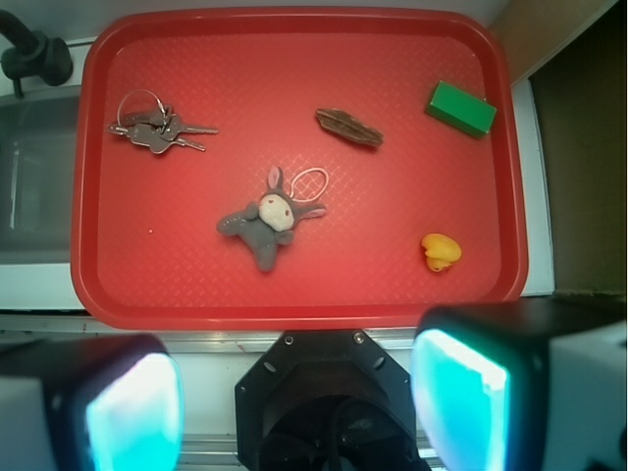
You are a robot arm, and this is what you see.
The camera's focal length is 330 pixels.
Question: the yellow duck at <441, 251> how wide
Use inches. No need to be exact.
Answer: approx. 1 in

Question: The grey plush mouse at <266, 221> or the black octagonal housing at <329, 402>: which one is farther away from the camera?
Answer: the grey plush mouse

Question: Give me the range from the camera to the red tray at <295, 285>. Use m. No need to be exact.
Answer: approx. 0.23 m

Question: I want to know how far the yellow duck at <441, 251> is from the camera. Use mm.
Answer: approx. 221 mm

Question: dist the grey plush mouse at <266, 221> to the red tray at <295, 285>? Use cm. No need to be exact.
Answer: approx. 5 cm

